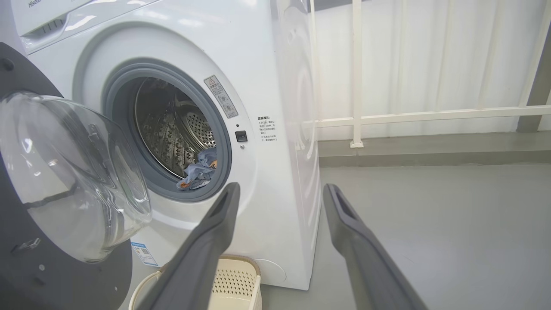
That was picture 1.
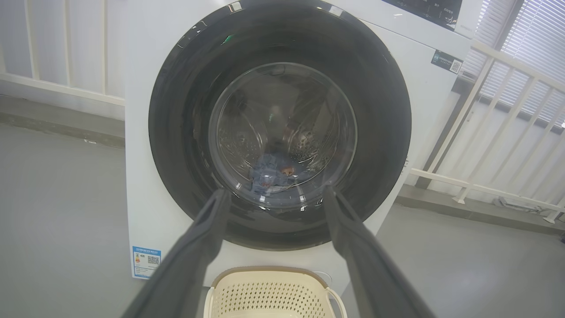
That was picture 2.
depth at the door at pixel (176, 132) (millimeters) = 376
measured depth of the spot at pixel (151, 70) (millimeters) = 355
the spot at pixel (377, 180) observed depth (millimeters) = 440
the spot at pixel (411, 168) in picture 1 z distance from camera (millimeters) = 1069
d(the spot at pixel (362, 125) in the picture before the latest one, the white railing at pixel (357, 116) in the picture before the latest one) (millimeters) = 138
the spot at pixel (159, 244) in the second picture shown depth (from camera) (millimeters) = 502
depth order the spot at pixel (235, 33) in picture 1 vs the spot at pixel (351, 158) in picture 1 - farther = spot at pixel (351, 158) in picture 1
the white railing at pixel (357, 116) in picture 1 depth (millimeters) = 1179
